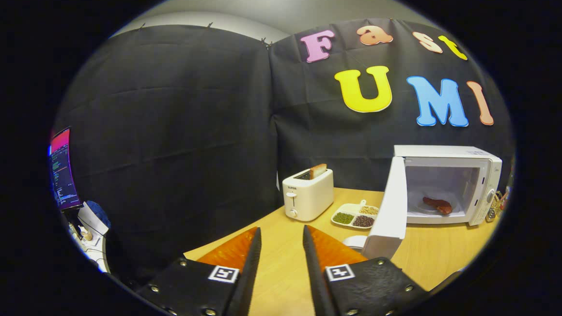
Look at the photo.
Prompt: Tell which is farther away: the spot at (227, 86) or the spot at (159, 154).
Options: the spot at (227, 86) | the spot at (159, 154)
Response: the spot at (227, 86)

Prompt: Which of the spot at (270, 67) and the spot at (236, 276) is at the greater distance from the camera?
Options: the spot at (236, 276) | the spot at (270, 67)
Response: the spot at (270, 67)

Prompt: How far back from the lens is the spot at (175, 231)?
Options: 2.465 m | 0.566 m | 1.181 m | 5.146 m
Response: 0.566 m

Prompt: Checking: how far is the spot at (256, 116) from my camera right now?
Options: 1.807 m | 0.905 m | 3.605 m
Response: 0.905 m

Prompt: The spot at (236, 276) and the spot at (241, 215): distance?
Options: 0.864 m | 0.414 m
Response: 0.864 m

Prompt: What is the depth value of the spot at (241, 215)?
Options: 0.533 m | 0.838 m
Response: 0.838 m

